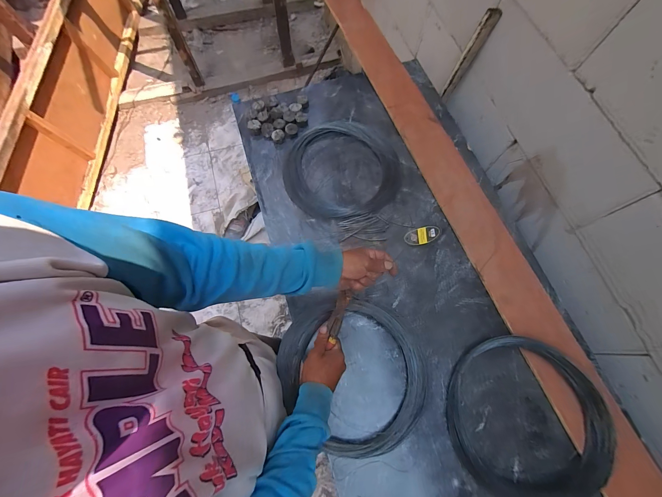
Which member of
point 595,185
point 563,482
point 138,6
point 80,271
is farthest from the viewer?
point 138,6

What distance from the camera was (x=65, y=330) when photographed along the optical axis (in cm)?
19.6

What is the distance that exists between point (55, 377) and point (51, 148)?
171.1 centimetres

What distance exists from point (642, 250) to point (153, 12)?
258.4 cm

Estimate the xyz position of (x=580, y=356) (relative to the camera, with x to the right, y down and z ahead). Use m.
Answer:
(0.539, 0.233, 0.607)

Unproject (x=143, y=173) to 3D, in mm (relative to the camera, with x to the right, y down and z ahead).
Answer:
(-1048, -421, 1570)

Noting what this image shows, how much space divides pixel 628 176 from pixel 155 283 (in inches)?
33.95

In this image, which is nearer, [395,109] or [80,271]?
[80,271]

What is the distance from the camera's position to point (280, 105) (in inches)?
31.61

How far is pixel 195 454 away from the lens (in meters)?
0.244

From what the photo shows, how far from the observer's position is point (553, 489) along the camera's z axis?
20.63 inches

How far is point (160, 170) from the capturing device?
158.5 cm

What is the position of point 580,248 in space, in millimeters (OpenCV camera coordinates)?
(609, 1, 686)

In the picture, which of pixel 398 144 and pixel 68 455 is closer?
pixel 68 455

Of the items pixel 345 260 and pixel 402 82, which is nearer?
pixel 345 260

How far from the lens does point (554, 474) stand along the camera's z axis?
0.532 meters

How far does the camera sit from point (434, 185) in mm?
757

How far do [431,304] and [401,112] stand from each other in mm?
563

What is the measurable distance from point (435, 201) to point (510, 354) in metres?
0.398

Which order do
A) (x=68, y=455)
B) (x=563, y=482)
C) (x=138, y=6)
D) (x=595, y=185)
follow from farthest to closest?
1. (x=138, y=6)
2. (x=595, y=185)
3. (x=563, y=482)
4. (x=68, y=455)

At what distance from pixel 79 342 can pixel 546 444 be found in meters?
0.767

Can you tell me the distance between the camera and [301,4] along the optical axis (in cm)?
203.1

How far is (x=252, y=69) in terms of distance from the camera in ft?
5.899
